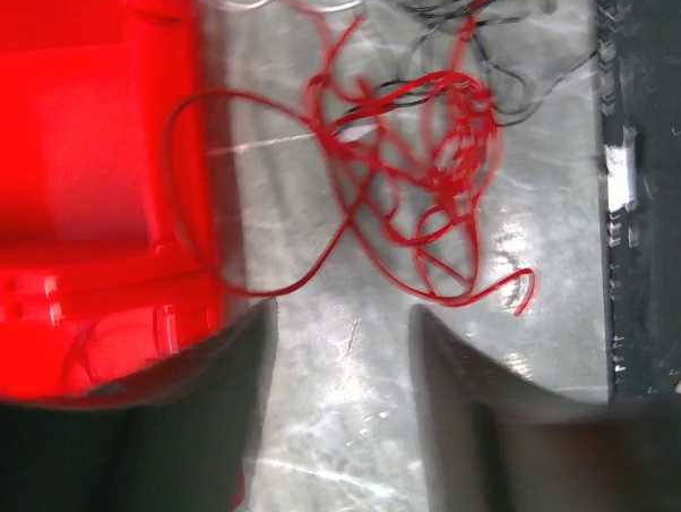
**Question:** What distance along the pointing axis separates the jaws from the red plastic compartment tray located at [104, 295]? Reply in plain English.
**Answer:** It's 0.015 m.

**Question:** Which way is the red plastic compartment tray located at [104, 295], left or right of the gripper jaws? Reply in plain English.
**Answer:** The red plastic compartment tray located at [104, 295]? left.

